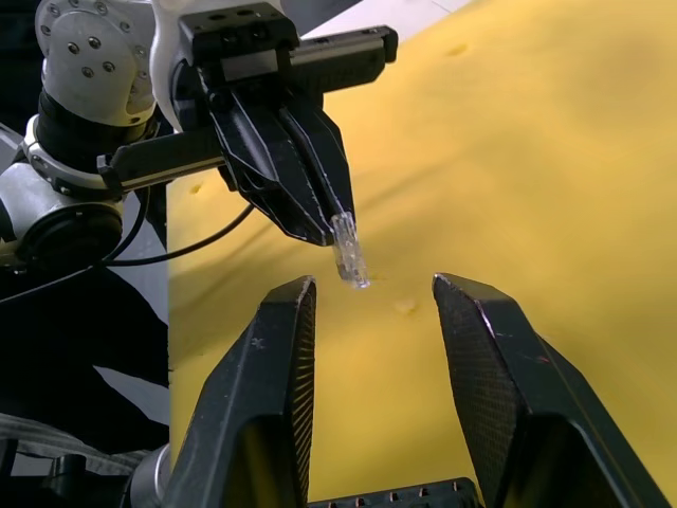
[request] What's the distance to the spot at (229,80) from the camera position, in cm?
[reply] 13.5 cm
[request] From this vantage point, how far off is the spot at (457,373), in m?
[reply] 0.085 m
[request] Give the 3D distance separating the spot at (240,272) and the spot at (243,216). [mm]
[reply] 53 mm
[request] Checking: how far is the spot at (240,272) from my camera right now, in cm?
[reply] 34.1 cm
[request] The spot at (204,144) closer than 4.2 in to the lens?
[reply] No
